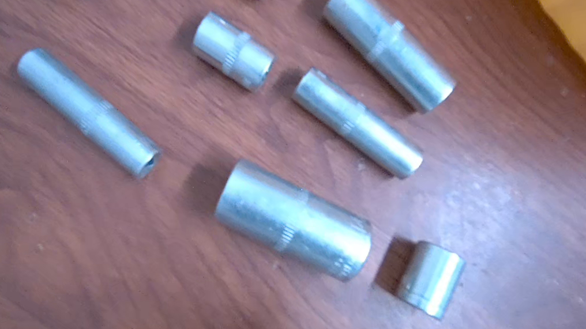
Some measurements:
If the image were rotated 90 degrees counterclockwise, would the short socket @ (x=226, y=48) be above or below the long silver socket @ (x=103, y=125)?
above

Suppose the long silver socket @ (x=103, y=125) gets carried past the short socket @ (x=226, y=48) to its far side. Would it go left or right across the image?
right

